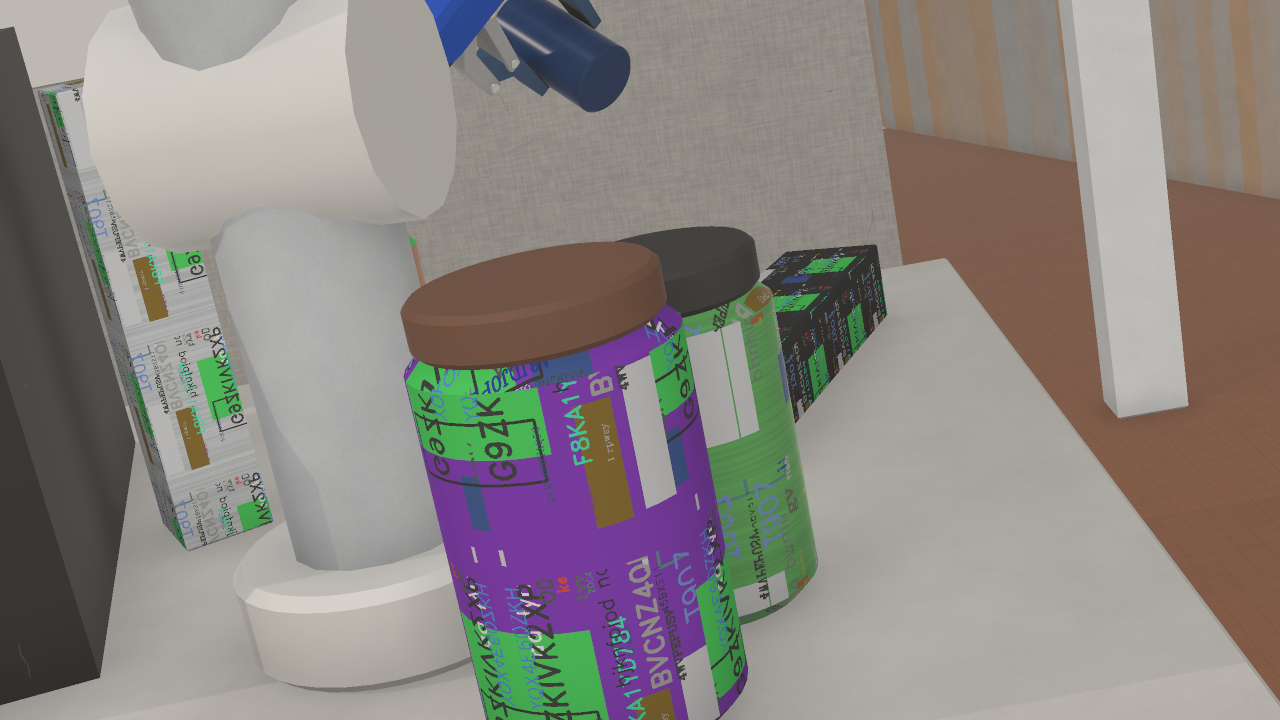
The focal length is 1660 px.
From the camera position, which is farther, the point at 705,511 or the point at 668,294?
the point at 668,294

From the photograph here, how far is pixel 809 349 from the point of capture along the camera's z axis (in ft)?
2.392

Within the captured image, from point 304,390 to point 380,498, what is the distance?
0.044 metres

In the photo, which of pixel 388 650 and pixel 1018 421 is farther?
pixel 1018 421

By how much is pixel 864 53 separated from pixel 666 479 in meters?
0.813

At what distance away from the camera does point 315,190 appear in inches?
19.95

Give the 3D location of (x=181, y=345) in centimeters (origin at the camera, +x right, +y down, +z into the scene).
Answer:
(-18.9, -0.6, 68.4)

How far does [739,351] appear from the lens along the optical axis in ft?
1.677

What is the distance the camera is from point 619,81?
0.823m

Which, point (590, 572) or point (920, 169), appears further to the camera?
point (920, 169)

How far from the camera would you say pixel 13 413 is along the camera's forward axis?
56.4 cm

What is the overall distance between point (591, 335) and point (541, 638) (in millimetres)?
86

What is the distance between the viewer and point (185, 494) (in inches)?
27.37

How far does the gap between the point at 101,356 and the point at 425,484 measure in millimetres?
339

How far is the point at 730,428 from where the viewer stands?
514 mm

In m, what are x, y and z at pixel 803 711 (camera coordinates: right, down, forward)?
(0.047, 0.101, 0.477)

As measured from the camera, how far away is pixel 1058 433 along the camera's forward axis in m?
0.644
